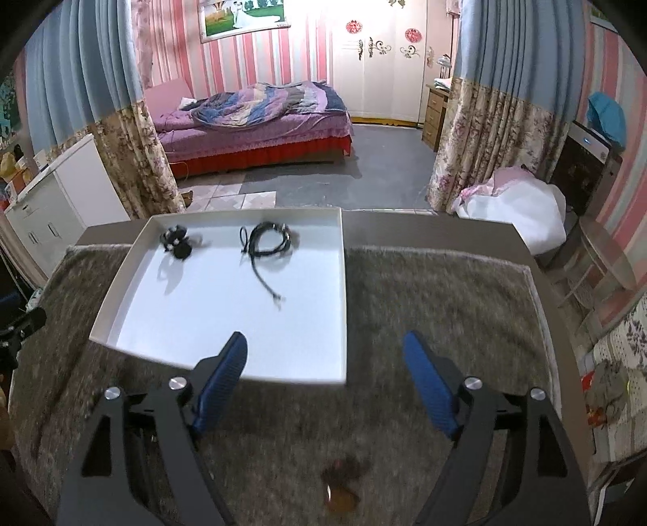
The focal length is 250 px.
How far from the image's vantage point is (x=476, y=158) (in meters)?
1.244

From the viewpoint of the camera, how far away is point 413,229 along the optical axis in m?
0.384

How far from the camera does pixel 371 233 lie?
1.234 ft

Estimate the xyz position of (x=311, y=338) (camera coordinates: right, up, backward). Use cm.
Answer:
(-1.3, -7.8, -26.2)

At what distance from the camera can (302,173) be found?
2003mm

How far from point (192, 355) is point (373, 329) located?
21.0 cm

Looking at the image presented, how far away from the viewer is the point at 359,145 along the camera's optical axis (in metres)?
2.436

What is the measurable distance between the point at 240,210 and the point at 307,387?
0.872ft

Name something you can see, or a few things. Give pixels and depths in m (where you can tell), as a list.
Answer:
- small amber pendant (341, 496)
- tray (323, 356): 0.249 m

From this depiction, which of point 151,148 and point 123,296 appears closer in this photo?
point 123,296

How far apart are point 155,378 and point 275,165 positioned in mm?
2180

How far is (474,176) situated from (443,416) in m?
1.708

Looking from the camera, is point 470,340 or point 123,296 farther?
point 123,296

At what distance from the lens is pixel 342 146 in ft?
6.346

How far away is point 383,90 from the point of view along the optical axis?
265.6cm

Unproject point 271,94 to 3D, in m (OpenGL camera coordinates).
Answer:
(-0.551, 1.787, -2.115)

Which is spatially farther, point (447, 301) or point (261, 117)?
point (261, 117)

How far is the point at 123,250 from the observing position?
35.2cm
